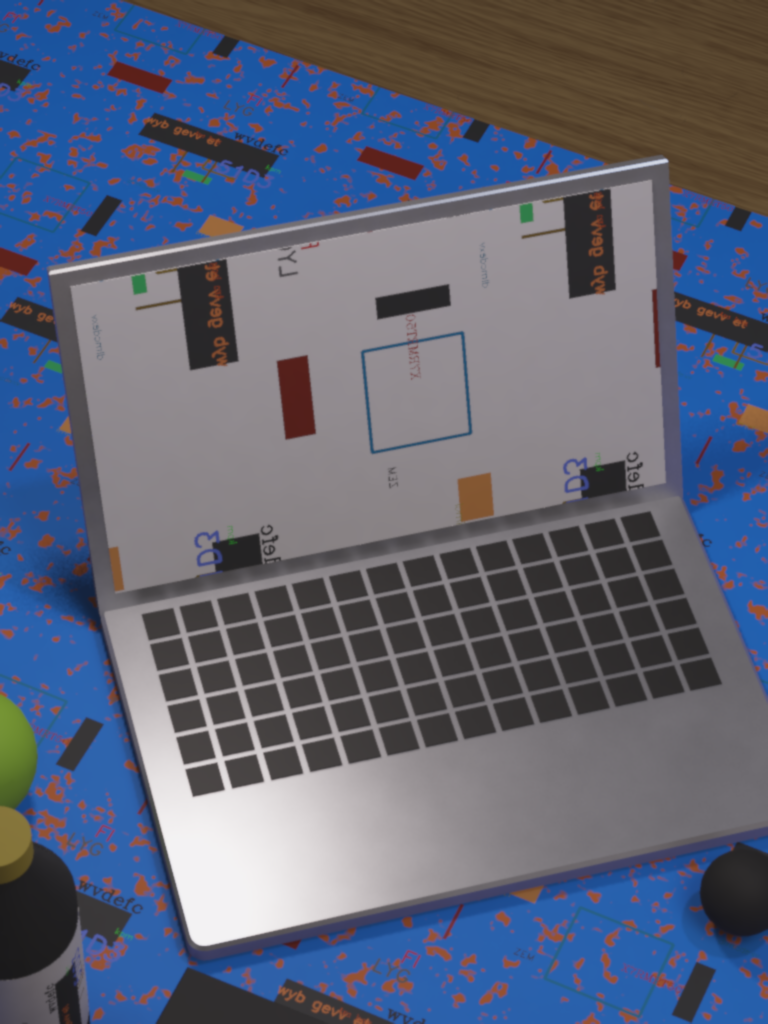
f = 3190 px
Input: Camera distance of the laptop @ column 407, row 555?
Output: 159 cm
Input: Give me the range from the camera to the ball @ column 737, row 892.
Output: 144 cm
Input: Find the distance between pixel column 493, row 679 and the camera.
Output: 155 cm
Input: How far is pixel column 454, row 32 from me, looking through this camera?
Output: 281 cm
